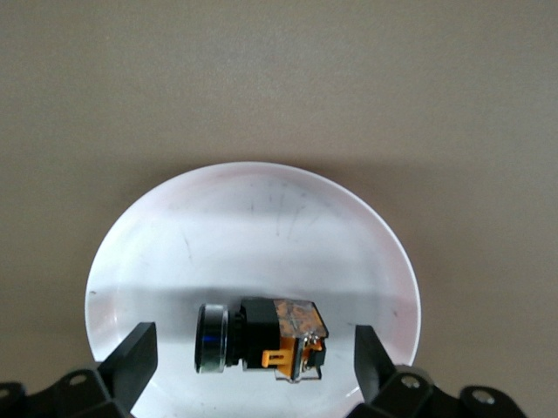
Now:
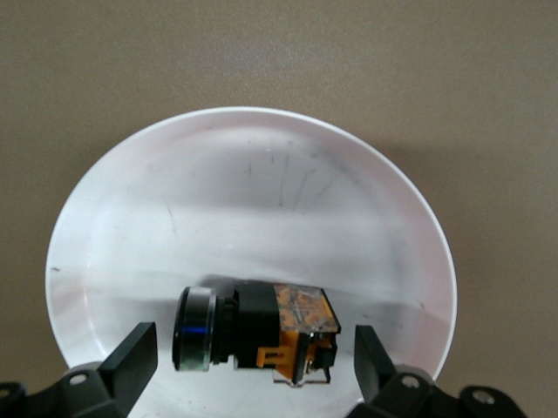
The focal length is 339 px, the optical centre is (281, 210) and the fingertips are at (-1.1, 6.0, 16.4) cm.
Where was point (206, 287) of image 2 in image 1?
[218, 304]
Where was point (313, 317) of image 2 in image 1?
[306, 325]
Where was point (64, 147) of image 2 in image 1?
[99, 190]
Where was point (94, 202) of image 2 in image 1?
[125, 237]
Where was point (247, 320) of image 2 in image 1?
[253, 329]
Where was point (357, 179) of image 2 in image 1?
[338, 213]
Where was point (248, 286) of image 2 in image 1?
[252, 302]
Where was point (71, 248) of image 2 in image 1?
[105, 275]
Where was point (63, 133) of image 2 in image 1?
[98, 179]
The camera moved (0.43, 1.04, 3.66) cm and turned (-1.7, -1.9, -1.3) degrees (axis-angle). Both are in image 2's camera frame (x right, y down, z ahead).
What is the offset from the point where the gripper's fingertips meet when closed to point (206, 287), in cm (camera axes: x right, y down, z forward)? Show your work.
Match in image 1: (218, 304)
Lens distortion: small
Without the rotation = (218, 304) rotated by (1.7, 1.9, 1.3) degrees = (228, 291)
Shift in x = 228 - 206 = 22 px
Pixels from centre = 228 - 281 = -53 px
Depth = (focal length * move right - pixels from centre * move ahead) / shift = (339 * 0.43 - (-53) * 3.66) / 22 = (145.77 - (-193.98)) / 22 = 339.75 / 22 = 15.4 cm
Right of the camera = (x - centre x) * depth / focal length = (206 - 281) * 15.4 / 339 = -3.4 cm
Down from the camera = (y - centre y) * depth / focal length = (287 - 210) * 15.4 / 339 = 3.5 cm
From the fingertips = (right, down, depth) - fingertips = (-3.4, 3.5, 15.4) - (-1.1, 6.0, 16.4) = (-2.3, -2.5, -1.0) cm
Between the fingers? no
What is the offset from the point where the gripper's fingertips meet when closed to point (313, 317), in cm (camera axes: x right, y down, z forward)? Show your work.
Match in image 1: (306, 325)
Lens distortion: small
Without the rotation = (306, 325) rotated by (1.7, 1.9, 1.3) degrees = (315, 315)
Shift in x = 315 - 313 = 2 px, too small to triangulate
Depth: about 14.4 cm
Right of the camera = (x - centre x) * depth / focal length = (313 - 281) * 14.4 / 339 = 1.4 cm
Down from the camera = (y - centre y) * depth / focal length = (317 - 210) * 14.4 / 339 = 4.5 cm
From the fingertips = (right, down, depth) - fingertips = (1.4, 4.5, 14.4) - (-1.1, 6.0, 16.4) = (2.5, -1.5, -2.0) cm
Between the fingers? maybe
